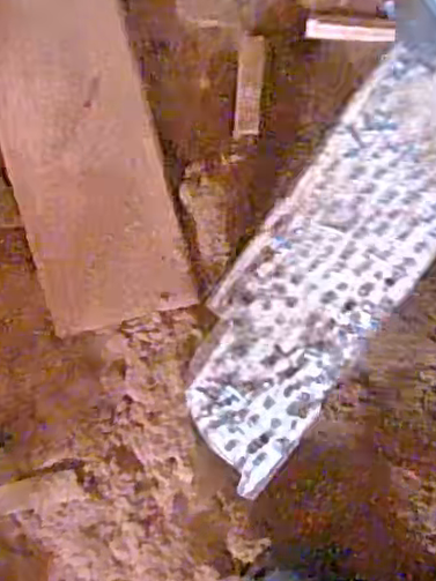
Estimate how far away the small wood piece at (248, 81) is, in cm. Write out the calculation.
Opposite edges: (253, 36), (246, 136)
True size: about 7.6 cm
Apparent size = sqrt((253 - 246)^2 + (136 - 36)^2) = 100 px
Focal length: about 710 px
Depth = focal length * true size / apparent size = 710 * 7.6 / 100 = 54.0 cm
